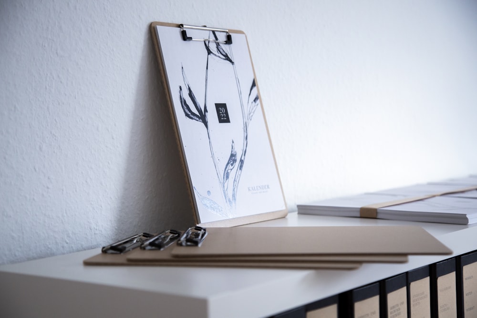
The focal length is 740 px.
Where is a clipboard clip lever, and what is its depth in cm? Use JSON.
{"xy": [205, 29], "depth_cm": 169.7}
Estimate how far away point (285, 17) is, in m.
1.950
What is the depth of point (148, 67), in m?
1.605
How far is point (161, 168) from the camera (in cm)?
162.0
